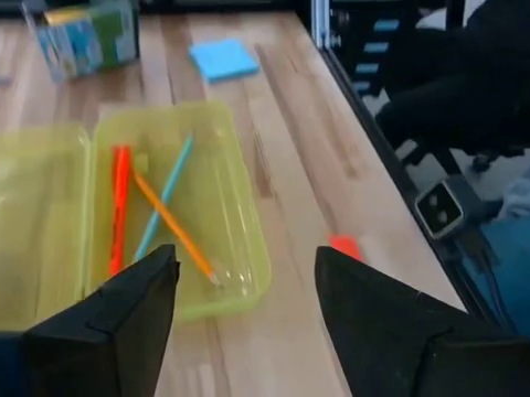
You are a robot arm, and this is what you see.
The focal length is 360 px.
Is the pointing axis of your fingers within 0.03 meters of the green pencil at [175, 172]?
Nope.

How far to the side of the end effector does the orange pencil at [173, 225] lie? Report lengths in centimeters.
Left by 5.3 centimeters.

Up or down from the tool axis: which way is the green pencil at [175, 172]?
Down.

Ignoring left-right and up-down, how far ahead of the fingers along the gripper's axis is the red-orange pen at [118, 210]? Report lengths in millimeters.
218 millimeters.

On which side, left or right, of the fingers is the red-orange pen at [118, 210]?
Left.

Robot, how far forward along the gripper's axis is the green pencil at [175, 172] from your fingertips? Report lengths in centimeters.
25.5 centimeters.

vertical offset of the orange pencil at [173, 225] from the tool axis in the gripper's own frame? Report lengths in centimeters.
Down by 7.7 centimeters.

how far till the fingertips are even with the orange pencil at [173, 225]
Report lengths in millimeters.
203 millimeters.

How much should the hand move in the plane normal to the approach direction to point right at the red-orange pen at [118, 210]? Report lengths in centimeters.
Left by 10.7 centimeters / down by 6.8 centimeters.

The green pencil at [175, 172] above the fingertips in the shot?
Yep.

